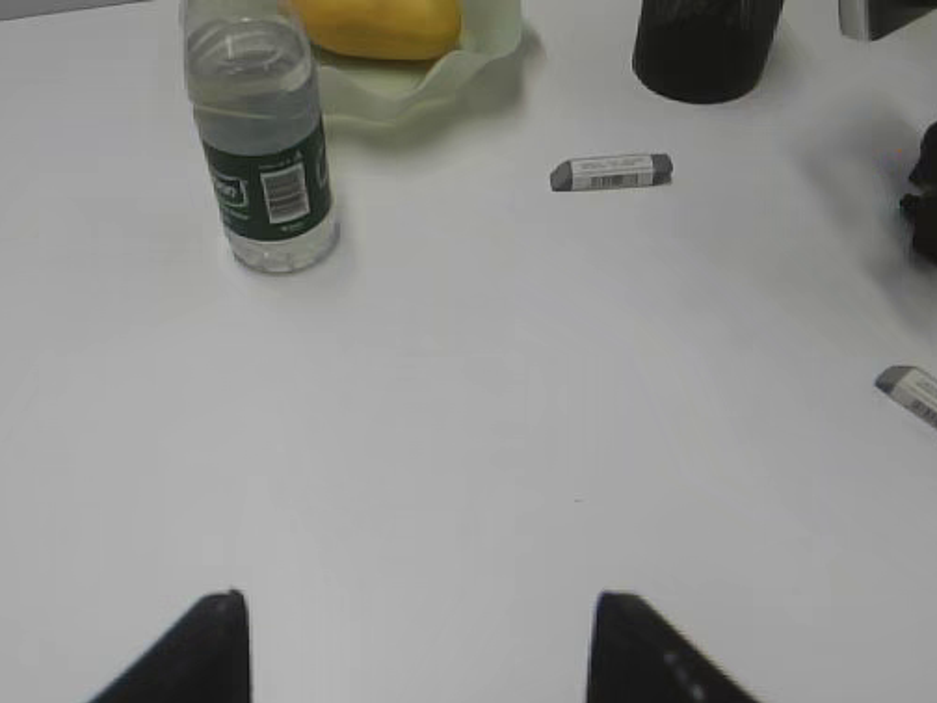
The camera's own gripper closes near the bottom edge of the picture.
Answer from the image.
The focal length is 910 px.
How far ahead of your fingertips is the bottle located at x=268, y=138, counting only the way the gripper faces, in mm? The bottle located at x=268, y=138 is 335 millimetres ahead.
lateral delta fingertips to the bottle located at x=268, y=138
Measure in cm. About 6.3 centimetres left, I think.
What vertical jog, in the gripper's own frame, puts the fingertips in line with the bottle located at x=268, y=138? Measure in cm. The gripper should go 4.3 centimetres up.
